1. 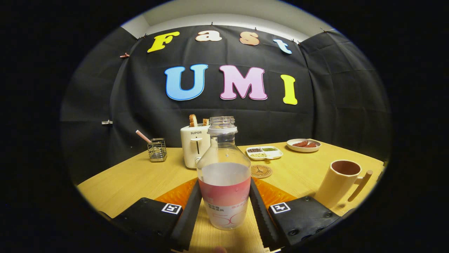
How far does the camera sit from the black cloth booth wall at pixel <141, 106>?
24.1 inches
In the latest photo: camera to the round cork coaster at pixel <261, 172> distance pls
13.1 inches
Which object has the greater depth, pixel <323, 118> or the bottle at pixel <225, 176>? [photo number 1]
pixel <323, 118>
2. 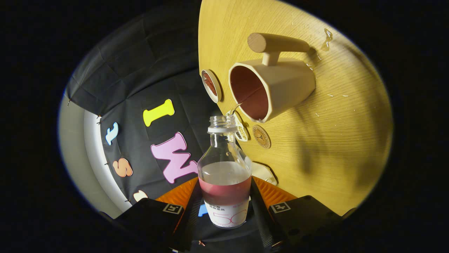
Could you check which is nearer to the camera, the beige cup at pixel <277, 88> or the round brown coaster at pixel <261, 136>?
the beige cup
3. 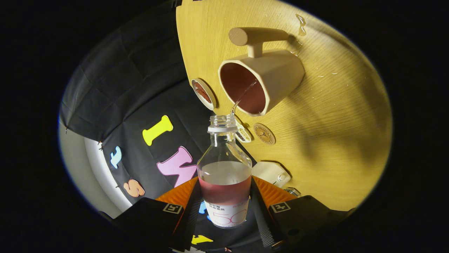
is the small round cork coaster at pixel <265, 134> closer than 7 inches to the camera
no
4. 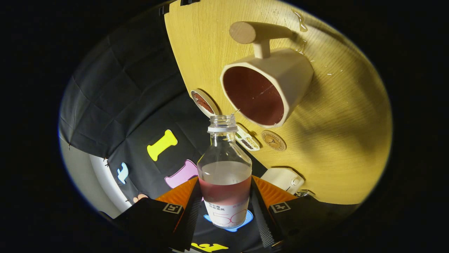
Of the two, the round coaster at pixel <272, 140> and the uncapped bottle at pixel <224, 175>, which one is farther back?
the round coaster
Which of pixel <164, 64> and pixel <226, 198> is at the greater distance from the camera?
pixel <164, 64>
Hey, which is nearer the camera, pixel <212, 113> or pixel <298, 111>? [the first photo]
pixel <212, 113>
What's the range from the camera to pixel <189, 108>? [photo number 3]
34.1 inches
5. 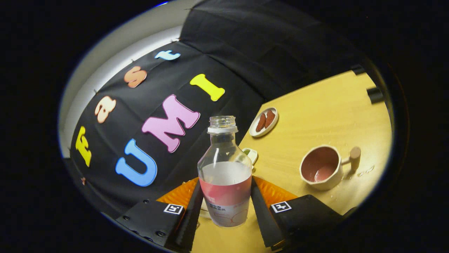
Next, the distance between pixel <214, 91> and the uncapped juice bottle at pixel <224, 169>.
34.9 inches
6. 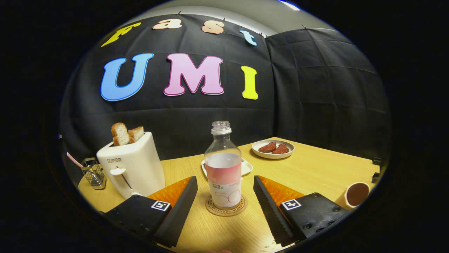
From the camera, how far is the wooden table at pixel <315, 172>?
11.9 inches
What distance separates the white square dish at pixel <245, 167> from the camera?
15.1 inches
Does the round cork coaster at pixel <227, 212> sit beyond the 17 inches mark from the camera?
no
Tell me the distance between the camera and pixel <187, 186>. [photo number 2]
4.4 inches
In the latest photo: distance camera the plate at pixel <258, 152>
18.3 inches
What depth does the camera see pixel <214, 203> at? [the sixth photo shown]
7.7 inches
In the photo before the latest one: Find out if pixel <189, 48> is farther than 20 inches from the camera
yes
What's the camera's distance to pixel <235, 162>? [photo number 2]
4.3 inches
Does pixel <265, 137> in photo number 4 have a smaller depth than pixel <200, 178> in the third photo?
no
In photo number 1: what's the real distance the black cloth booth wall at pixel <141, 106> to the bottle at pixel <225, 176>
32.6 inches
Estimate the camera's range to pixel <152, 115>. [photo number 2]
31.4 inches
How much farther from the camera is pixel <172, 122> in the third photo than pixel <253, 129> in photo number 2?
16.5 inches
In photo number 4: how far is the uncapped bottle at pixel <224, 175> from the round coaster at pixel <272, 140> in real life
11.3 inches
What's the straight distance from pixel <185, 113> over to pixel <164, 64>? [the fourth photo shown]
21.1 inches
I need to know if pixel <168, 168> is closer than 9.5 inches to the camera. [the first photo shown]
no
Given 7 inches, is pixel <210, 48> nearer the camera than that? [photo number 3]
no
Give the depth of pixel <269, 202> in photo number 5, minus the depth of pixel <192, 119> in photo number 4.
-31.2 inches
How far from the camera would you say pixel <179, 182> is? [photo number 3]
27.7 inches
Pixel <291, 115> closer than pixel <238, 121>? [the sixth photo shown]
no
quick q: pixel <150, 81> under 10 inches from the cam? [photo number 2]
no
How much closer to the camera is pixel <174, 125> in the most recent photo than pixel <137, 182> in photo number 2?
5.5 inches
